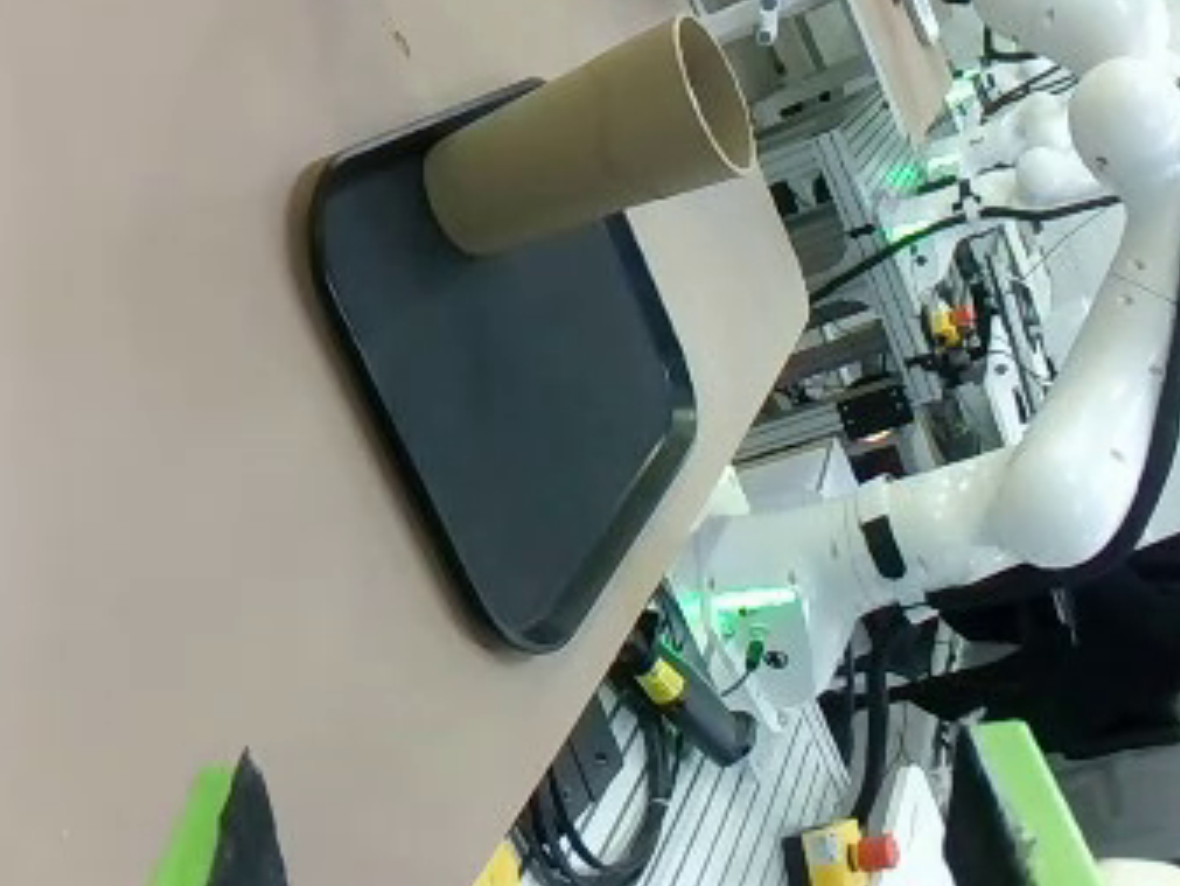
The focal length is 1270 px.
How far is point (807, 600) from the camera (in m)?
1.107
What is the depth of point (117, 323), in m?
0.444
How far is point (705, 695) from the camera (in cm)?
100.3
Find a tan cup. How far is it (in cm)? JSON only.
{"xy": [642, 124], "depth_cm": 59.3}
